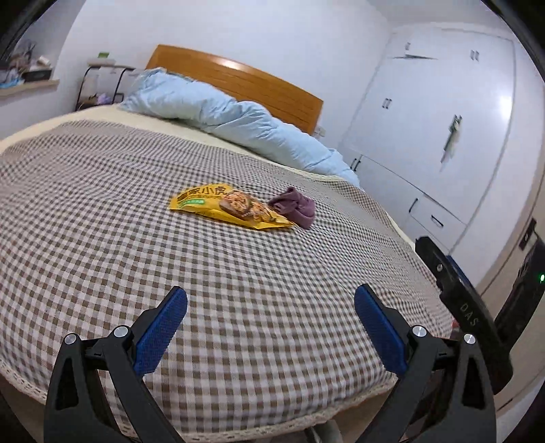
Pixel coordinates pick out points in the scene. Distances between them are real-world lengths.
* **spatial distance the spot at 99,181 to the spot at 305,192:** 59.2 cm.
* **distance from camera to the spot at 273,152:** 91.2 cm.
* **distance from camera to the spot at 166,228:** 24.3 cm.
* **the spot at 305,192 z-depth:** 68.9 cm.
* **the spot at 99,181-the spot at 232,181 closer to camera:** The spot at 99,181.
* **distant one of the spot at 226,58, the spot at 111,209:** The spot at 226,58.
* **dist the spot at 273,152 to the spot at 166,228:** 76.9 cm.
